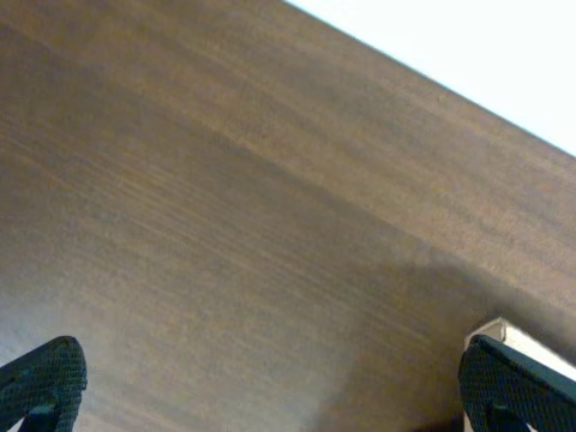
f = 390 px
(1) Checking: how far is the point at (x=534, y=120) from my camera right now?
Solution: About 402 millimeters from the camera.
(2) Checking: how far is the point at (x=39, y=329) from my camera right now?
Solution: About 331 millimeters from the camera.
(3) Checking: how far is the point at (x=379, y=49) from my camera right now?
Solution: About 391 millimeters from the camera.
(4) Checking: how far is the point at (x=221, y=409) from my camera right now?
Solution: About 343 millimeters from the camera.
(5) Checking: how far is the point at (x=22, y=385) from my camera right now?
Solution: About 71 millimeters from the camera.
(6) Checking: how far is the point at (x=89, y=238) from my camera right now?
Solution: About 343 millimeters from the camera.
